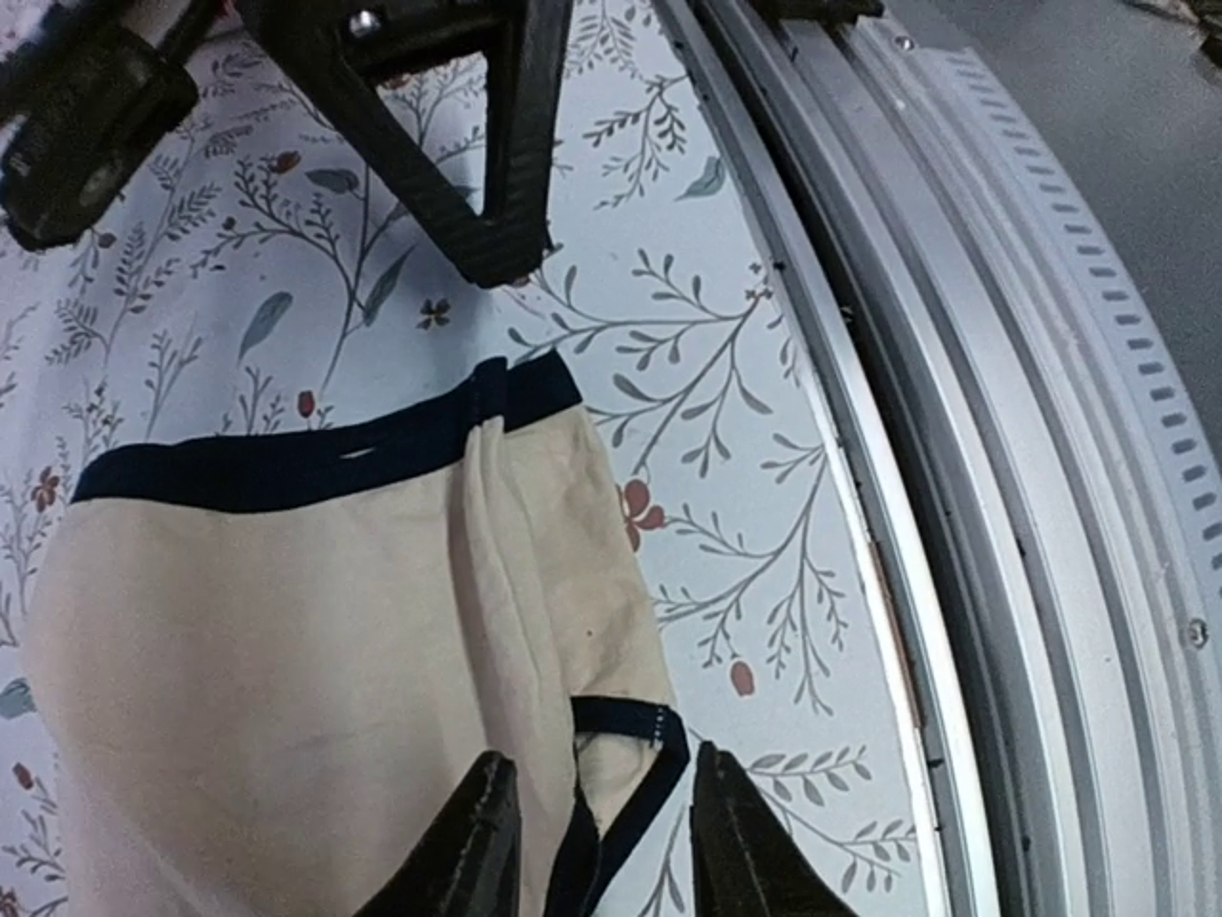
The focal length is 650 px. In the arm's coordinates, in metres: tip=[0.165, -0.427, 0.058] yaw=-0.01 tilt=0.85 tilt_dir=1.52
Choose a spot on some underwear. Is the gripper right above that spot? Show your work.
Underwear: at (287, 631)
Where the gripper would land: (600, 759)
Offset right in the picture ≈ -0.076 m
Offset up in the picture ≈ 0.026 m
Picture right, in the arm's axes = (cos(yaw), sin(yaw)) = (cos(-0.01), sin(-0.01)) = (1.000, -0.010)
Picture up, in the arm's axes = (-sin(yaw), cos(yaw)) = (0.010, 1.000)
Move = offset right × picture right + offset up × picture up = -0.076 × (1.000, -0.010) + 0.026 × (0.010, 1.000) = (-0.076, 0.027) m
New position = tip + move = (0.165, -0.427) + (-0.076, 0.027) = (0.089, -0.400) m
Distance to move = √((-0.076)² + 0.027²) = 0.081 m
Lined up (within 0.02 m)? 0.081 ≥ 0.02, so no
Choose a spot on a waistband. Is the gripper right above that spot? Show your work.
Waistband: at (273, 472)
Where the gripper would land: (600, 759)
Offset right in the picture ≈ -0.085 m
Offset up in the picture ≈ 0.066 m
Picture right, in the arm's axes = (cos(yaw), sin(yaw)) = (cos(-0.01), sin(-0.01)) = (1.000, -0.010)
Picture up, in the arm's axes = (-sin(yaw), cos(yaw)) = (0.010, 1.000)
Move = offset right × picture right + offset up × picture up = -0.085 × (1.000, -0.010) + 0.066 × (0.010, 1.000) = (-0.084, 0.067) m
New position = tip + move = (0.165, -0.427) + (-0.084, 0.067) = (0.081, -0.360) m
Distance to move = √((-0.084)² + 0.067²) = 0.107 m
Lined up (within 0.02 m)? 0.107 ≥ 0.02, so no
